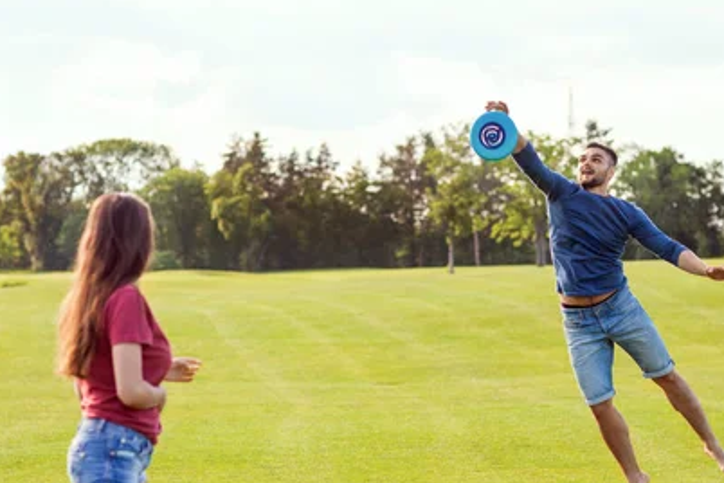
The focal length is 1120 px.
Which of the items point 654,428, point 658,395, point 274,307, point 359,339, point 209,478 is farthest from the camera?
point 274,307

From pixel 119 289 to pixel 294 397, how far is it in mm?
17059

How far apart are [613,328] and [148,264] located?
14.8ft

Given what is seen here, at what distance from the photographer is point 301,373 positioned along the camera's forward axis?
2601 cm

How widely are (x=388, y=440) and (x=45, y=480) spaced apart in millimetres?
4847

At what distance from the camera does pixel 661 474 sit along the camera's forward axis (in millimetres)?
12696

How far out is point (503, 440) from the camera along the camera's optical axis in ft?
50.2

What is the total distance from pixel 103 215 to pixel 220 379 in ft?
67.9

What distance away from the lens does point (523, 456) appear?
14048 mm

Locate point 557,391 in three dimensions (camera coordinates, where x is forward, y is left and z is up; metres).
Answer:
(21.75, -3.82, -2.94)

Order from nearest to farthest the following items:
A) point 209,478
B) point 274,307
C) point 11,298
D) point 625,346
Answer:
point 625,346 → point 209,478 → point 274,307 → point 11,298

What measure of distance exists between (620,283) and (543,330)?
23.3 meters

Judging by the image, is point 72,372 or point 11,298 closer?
point 72,372

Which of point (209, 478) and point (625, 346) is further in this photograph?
point (209, 478)

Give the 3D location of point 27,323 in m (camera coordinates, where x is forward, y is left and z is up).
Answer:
(34.41, 10.13, -2.50)

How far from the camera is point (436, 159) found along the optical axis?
64589mm

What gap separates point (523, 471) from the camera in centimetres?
1303

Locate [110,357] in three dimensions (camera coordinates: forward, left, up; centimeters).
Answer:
(485, 108, -50)

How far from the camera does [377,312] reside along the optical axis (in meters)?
35.2

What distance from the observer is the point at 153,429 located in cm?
499

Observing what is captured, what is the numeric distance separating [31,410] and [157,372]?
16217 mm

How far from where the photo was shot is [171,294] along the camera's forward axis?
147 feet

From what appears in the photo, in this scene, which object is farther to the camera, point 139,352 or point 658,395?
point 658,395
